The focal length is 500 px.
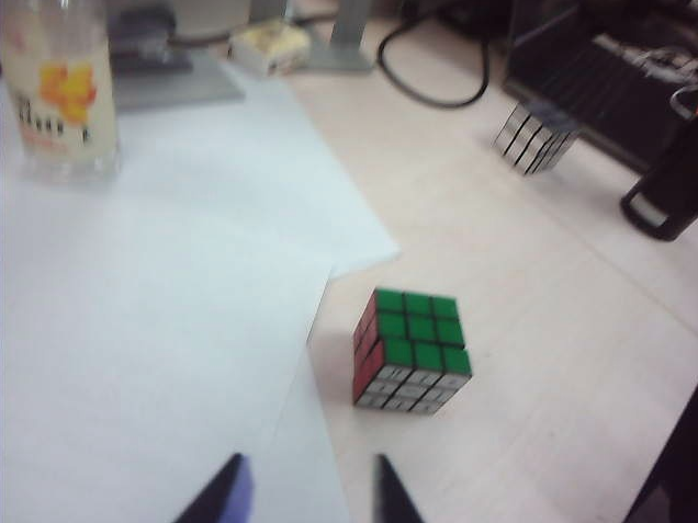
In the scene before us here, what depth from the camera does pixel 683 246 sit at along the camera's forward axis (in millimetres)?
566

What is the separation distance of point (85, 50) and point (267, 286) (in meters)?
0.192

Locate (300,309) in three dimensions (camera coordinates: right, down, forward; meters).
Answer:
(-0.036, 0.036, 0.366)

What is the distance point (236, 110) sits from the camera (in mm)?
505

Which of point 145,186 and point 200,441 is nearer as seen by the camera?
point 200,441

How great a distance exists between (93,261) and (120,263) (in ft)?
0.054

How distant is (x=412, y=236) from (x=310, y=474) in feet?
0.760

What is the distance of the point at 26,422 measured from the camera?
0.890ft

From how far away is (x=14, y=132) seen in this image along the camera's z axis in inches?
16.10

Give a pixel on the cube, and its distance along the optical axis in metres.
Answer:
(409, 348), 0.297 metres

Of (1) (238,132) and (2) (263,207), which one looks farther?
(1) (238,132)

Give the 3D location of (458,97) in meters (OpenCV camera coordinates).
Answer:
(0.143, -0.216, 0.654)

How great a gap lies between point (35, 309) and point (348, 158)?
30.2cm

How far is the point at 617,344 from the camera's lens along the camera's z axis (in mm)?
432

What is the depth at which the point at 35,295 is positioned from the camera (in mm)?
321

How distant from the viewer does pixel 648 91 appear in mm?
806

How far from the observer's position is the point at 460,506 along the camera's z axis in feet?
0.998

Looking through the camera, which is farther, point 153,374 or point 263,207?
point 263,207
